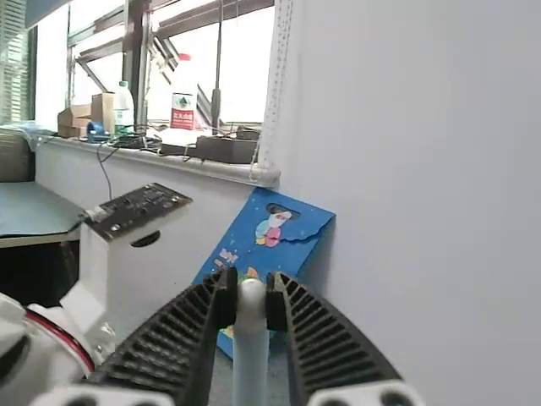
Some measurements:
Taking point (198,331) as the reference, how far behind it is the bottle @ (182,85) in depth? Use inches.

around 35.3 inches

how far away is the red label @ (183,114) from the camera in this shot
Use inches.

around 39.3 inches

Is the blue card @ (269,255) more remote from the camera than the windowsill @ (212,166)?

no

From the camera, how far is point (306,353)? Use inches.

around 3.6 inches

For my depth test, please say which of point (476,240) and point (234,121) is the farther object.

point (234,121)

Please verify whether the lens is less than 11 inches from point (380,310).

no

